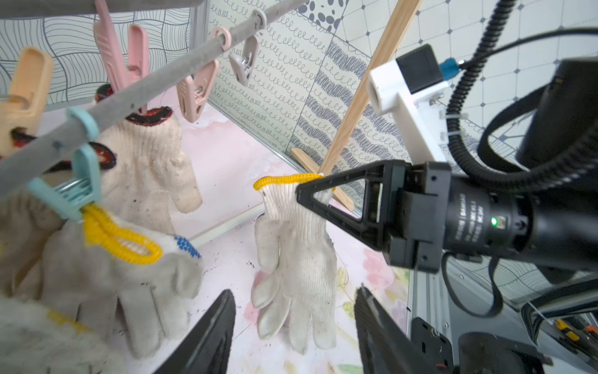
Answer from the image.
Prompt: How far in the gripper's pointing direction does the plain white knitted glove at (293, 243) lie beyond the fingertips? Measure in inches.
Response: Still 3.9 in.

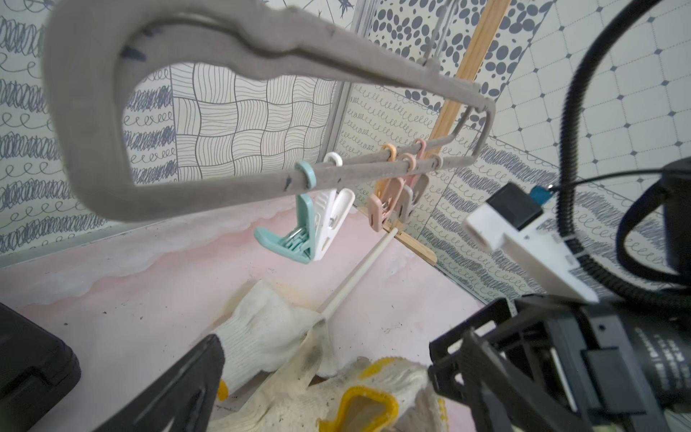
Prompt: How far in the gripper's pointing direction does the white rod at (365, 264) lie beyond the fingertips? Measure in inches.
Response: Still 12.0 in.

